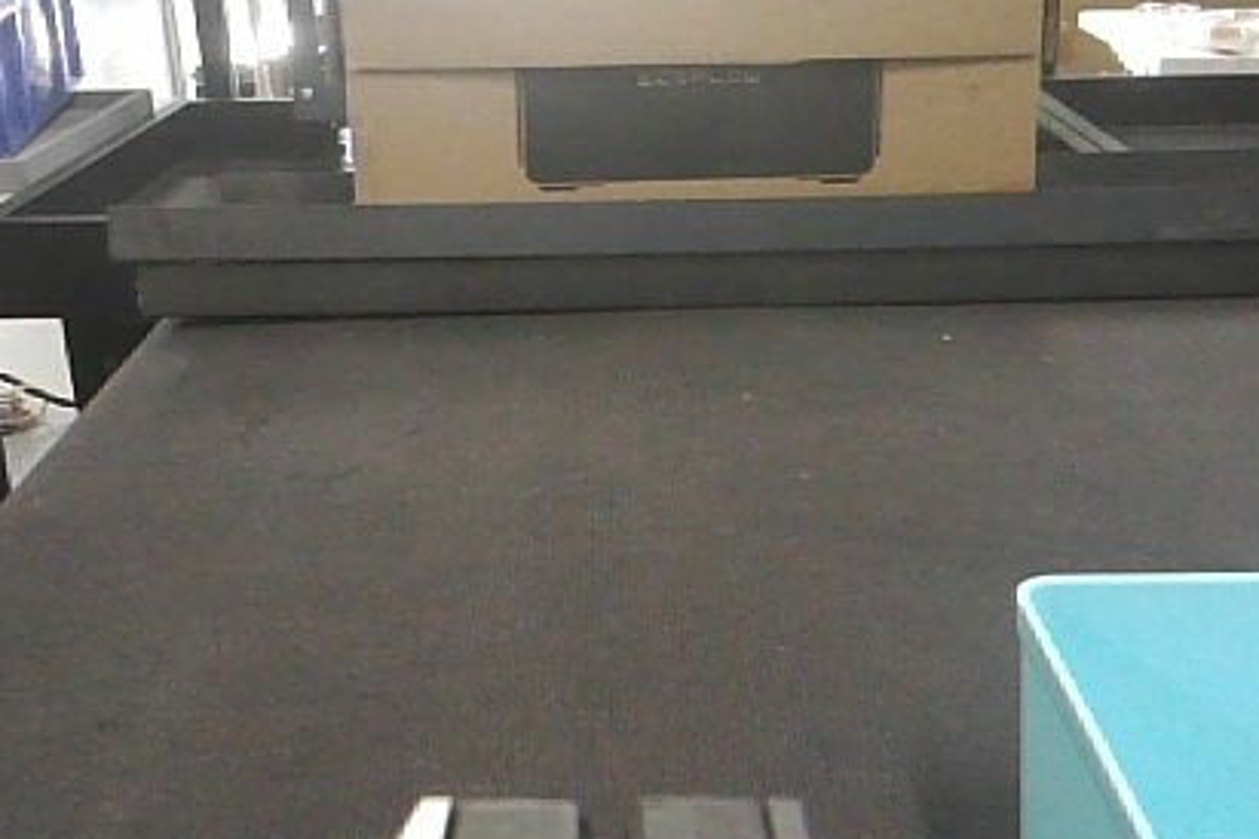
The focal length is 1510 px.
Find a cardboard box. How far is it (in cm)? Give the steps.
Pixel: (623, 22)
Edges: (343, 31), (1038, 18)
Span in pixels = √((1038 − 343)² + (31 − 18)²) = 695 px
Physical span ≈ 45.3 cm
Depth = focal length × physical span ÷ span in pixels = 1510 × 45.3 ÷ 695 = 98.4 cm
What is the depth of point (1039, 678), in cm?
44.9
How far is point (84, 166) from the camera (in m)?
1.594
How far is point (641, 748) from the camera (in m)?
0.580
